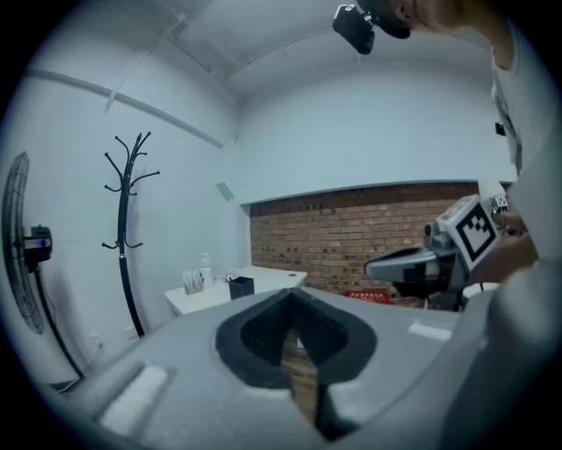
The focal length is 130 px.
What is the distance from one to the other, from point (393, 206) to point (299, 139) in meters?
1.002

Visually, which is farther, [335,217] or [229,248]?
[229,248]

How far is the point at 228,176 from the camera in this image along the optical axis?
50.07 inches

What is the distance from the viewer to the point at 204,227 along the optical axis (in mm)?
1145

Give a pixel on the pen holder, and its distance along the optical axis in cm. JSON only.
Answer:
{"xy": [241, 286], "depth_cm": 52.9}

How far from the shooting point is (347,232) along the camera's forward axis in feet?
3.448

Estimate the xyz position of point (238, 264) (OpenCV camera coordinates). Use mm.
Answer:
(-508, 440, 1315)

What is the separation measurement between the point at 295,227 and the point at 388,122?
1.257m

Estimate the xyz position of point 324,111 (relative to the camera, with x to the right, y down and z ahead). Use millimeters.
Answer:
(358, -1056, 1011)

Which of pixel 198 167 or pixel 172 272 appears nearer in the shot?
pixel 172 272

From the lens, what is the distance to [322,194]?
1.153 m

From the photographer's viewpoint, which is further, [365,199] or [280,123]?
[280,123]

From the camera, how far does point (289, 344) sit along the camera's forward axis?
108.6cm

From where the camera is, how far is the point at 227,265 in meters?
1.347

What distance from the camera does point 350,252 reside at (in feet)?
3.375

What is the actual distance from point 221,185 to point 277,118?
3.106 ft

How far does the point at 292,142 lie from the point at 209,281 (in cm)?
131.2

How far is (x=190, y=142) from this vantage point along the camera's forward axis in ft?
3.291
